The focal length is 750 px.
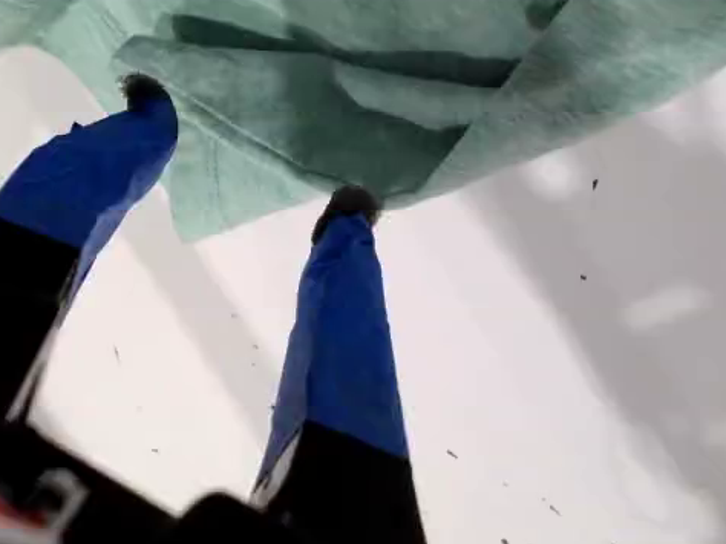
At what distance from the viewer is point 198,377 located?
1.001ft

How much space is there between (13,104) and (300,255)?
0.129 m

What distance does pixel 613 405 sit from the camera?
22.2cm

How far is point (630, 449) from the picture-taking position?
227 millimetres

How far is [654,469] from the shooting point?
0.226 metres

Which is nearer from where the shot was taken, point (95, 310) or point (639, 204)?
point (639, 204)

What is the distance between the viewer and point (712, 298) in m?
0.193

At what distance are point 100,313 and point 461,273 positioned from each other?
0.555 ft

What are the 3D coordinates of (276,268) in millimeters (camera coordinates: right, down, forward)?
(-30, -1, 254)

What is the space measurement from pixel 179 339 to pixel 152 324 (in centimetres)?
1.4

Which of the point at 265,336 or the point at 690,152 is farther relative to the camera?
the point at 265,336

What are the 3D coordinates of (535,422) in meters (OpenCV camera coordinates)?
(0.053, 0.046, 0.238)

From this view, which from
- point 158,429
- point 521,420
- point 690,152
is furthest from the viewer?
point 158,429

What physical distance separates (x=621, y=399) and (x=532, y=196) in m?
0.065

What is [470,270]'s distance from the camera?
0.723 ft

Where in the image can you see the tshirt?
(441, 14)

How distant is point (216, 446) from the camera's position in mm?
323

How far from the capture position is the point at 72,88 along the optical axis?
0.841ft
